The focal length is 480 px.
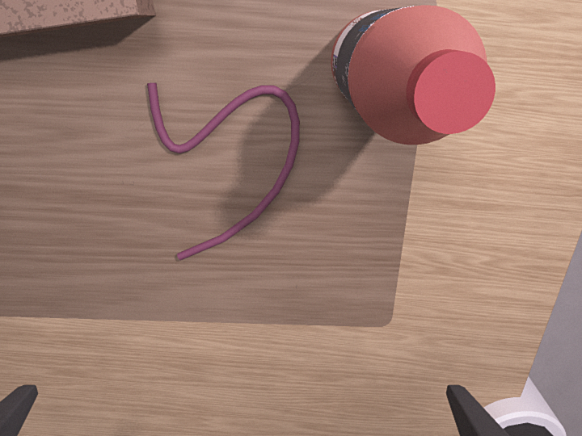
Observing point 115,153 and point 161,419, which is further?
point 161,419

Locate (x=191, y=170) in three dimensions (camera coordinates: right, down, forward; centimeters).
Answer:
(-7.5, -3.6, 35.7)

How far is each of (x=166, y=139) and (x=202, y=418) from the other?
270 millimetres

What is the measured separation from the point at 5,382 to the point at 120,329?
126mm

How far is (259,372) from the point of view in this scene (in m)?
0.431

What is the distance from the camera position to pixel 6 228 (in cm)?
37.4

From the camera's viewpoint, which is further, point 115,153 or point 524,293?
point 524,293

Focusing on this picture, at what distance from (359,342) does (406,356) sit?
0.046 meters

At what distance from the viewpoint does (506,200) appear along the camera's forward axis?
36.9cm

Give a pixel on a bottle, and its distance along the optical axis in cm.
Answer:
(406, 71), 19.3 cm

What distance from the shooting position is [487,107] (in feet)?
0.585

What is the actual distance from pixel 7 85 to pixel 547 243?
424 millimetres

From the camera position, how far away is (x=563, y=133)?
0.350 metres

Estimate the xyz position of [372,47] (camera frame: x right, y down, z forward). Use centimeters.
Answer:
(3.6, -7.6, 21.1)

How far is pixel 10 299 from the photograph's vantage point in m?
0.399

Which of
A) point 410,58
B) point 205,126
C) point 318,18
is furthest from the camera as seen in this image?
point 205,126

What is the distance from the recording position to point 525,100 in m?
0.340

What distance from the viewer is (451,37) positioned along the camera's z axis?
7.72 inches
